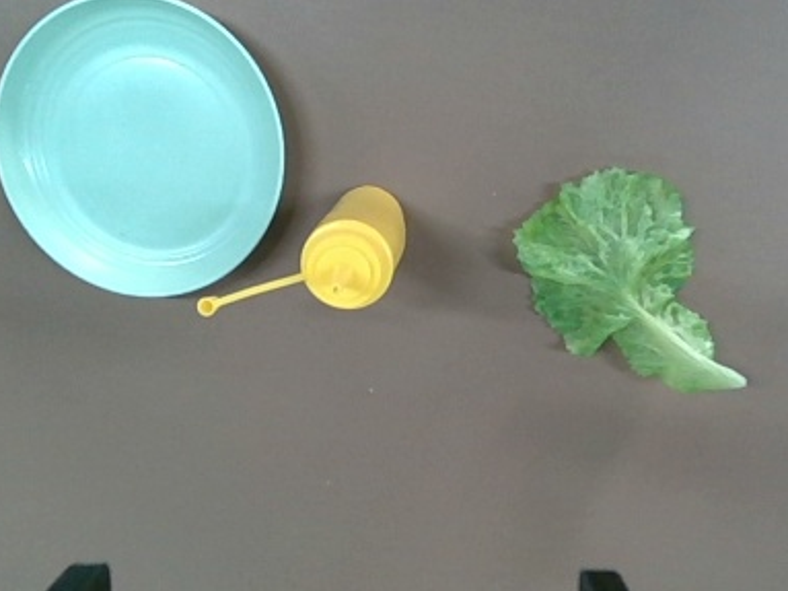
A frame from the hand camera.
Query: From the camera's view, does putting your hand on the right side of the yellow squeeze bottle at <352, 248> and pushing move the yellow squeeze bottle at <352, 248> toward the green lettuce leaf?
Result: No.
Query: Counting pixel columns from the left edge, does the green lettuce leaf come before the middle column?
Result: No.
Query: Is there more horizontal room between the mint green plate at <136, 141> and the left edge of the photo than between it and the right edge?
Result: No.
